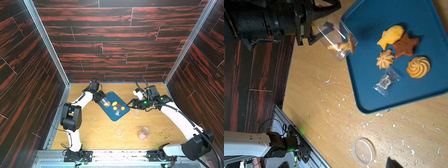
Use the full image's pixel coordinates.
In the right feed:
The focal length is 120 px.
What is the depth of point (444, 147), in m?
0.224
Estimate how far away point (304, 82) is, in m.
0.546
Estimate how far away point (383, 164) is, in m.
0.301
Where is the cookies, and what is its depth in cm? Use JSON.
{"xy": [405, 46], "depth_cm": 25.5}
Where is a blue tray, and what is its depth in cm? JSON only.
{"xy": [404, 9], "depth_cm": 27.5}
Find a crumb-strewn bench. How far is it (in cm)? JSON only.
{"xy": [404, 141], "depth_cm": 27.0}
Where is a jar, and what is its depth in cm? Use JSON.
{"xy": [337, 40], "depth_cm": 27.2}
